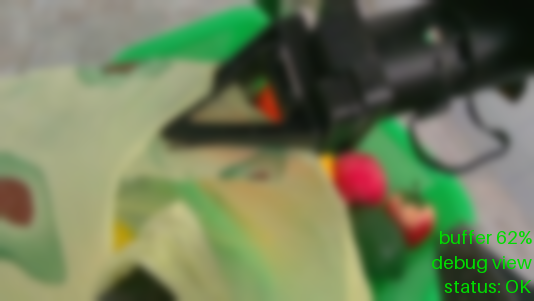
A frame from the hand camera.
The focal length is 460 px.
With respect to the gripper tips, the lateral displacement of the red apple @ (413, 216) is 4.3 inches right.
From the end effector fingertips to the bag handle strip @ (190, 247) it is 1.0 inches.
